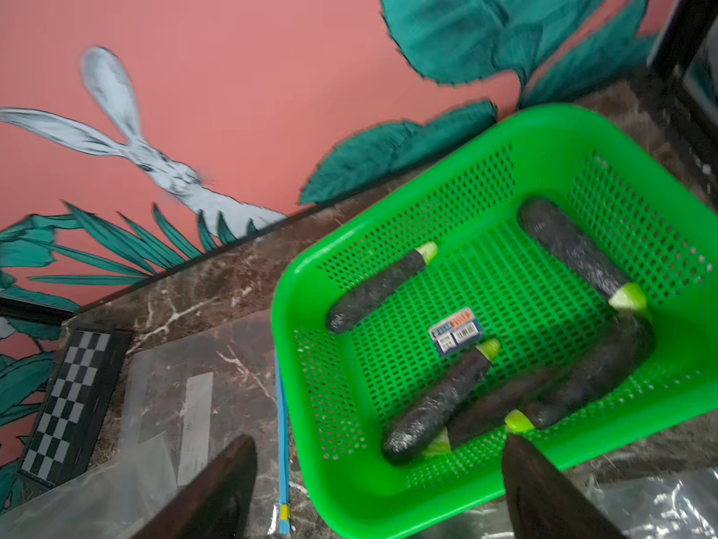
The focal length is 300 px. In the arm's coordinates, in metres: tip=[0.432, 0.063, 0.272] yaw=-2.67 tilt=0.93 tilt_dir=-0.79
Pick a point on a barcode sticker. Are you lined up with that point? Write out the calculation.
Barcode sticker: at (456, 332)
Going straight down, the gripper lands at: (467, 427)
Offset right in the picture ~ -0.005 m
Offset up in the picture ~ 0.091 m
Picture right, in the arm's axes = (cos(yaw), sin(yaw)) = (cos(-2.67), sin(-2.67)) = (-0.891, -0.454)
Picture up, in the arm's axes = (-sin(yaw), cos(yaw)) = (0.454, -0.891)
Move = offset right * picture right + offset up * picture up = -0.005 * (-0.891, -0.454) + 0.091 * (0.454, -0.891) = (0.046, -0.079) m
New position = tip + move = (0.432, 0.063) + (0.046, -0.079) = (0.478, -0.016) m
Distance to move = sqrt(0.046**2 + (-0.079)**2) = 0.091 m
Lined up (within 0.02 m)? 0.091 >= 0.02, so no
